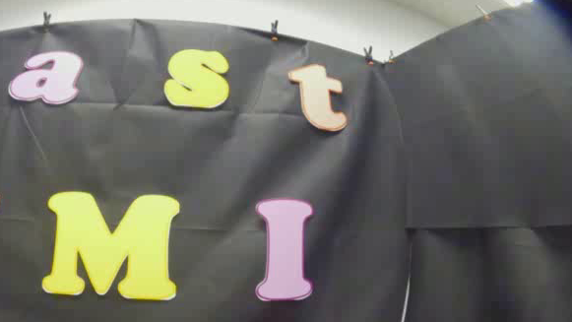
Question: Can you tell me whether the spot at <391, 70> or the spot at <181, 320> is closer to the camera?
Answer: The spot at <181, 320>.

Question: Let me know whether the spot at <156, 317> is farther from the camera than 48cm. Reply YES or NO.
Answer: YES.

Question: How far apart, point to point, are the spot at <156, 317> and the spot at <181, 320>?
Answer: 6.6cm.

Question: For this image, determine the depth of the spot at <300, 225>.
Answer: 86.0cm.

